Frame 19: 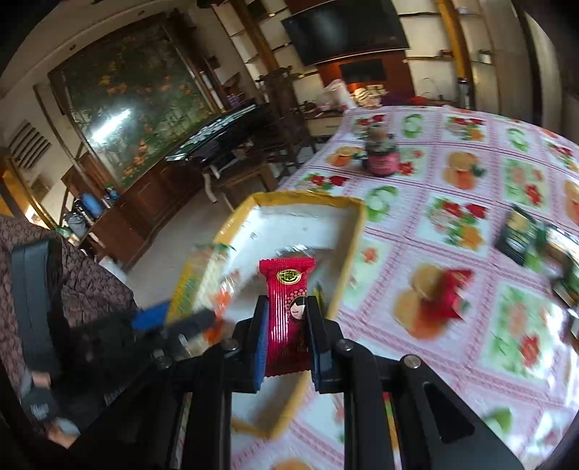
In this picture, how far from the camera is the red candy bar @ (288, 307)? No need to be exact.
approximately 11 centimetres
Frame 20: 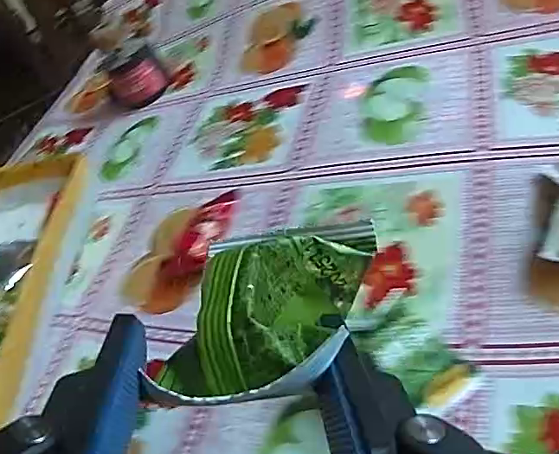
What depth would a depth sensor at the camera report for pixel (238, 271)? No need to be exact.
approximately 12 centimetres
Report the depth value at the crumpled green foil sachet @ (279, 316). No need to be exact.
approximately 11 centimetres
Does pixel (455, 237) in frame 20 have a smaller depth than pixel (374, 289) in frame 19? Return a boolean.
false
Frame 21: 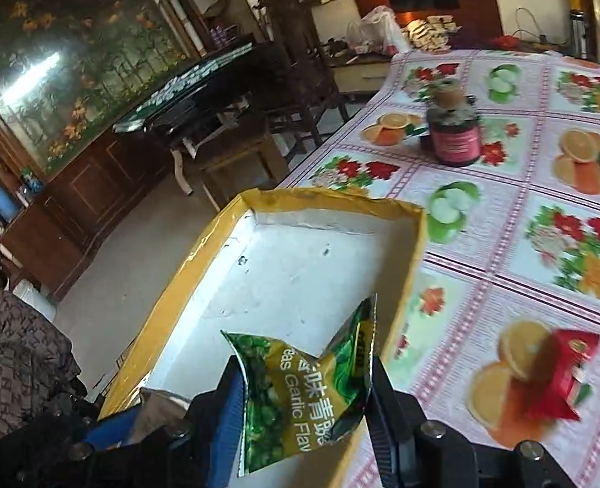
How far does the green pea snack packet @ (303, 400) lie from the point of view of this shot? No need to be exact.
approximately 10 centimetres
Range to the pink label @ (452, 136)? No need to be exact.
approximately 31 centimetres
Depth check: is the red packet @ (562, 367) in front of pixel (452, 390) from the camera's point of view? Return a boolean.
true
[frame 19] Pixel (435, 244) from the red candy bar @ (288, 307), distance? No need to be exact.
approximately 22 centimetres
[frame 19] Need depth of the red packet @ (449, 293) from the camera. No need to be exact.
approximately 17 centimetres
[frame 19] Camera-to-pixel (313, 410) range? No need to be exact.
approximately 16 centimetres
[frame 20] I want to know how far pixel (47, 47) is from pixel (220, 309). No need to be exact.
approximately 174 centimetres
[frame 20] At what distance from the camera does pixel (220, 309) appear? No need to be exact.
approximately 12 centimetres
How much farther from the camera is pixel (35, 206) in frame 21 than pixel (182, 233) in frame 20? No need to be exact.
166 centimetres
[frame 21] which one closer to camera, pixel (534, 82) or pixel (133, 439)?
pixel (133, 439)
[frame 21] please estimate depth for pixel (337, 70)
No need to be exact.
approximately 224 centimetres
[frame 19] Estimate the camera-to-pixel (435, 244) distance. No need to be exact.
approximately 23 centimetres
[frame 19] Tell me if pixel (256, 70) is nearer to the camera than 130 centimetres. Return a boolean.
false
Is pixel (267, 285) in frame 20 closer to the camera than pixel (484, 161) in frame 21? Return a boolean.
true
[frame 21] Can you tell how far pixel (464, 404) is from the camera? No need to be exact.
approximately 17 centimetres
